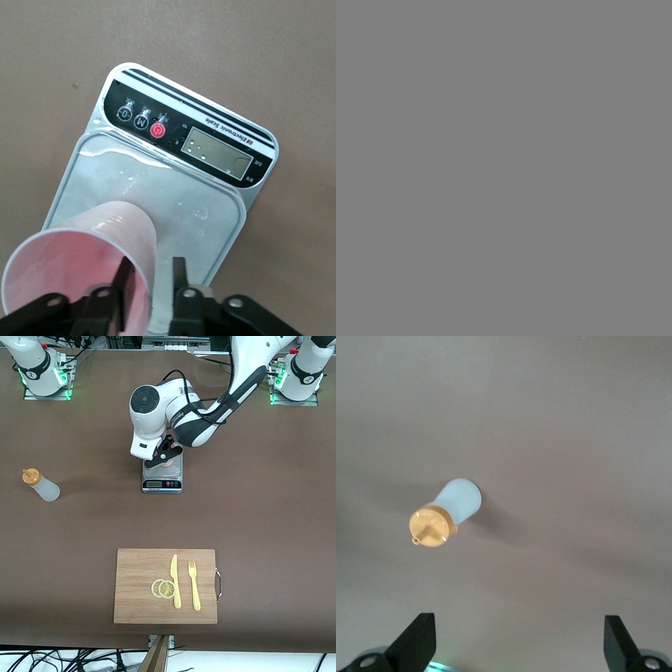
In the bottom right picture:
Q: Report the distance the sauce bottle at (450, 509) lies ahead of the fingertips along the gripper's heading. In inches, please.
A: approximately 9.6 inches
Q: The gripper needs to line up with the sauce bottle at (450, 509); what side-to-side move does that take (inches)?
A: 4.4 inches to the left
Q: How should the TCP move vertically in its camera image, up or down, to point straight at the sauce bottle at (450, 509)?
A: up
